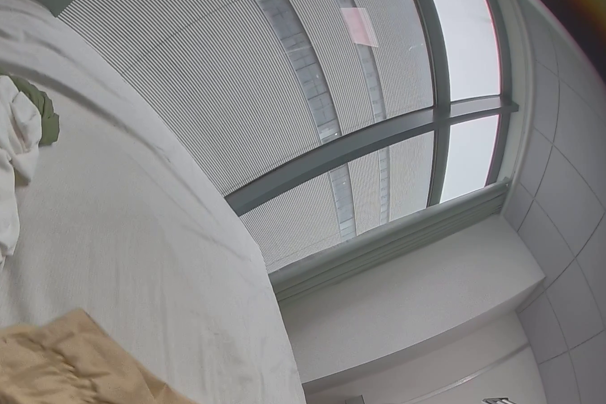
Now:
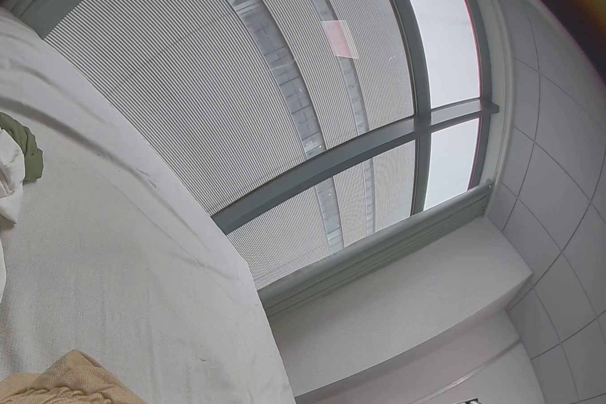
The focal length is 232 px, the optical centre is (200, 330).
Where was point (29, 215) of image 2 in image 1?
[44, 175]
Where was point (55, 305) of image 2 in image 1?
[69, 263]
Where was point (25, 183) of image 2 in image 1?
[41, 145]
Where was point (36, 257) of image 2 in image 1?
[51, 215]
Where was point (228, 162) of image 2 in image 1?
[242, 144]
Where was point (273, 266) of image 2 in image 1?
[283, 252]
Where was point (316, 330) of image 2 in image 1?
[325, 318]
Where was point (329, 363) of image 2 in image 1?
[335, 352]
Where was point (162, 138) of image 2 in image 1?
[175, 117]
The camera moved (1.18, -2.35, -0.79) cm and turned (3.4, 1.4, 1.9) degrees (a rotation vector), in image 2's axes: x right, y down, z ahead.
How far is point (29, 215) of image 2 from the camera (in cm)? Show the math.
Same point in image 1: (44, 175)
Lens distortion: too large to triangulate
Estimated depth: about 21.3 cm
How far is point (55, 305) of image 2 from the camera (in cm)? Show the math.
Same point in image 1: (69, 263)
Lens distortion: too large to triangulate
Estimated depth: about 21.4 cm
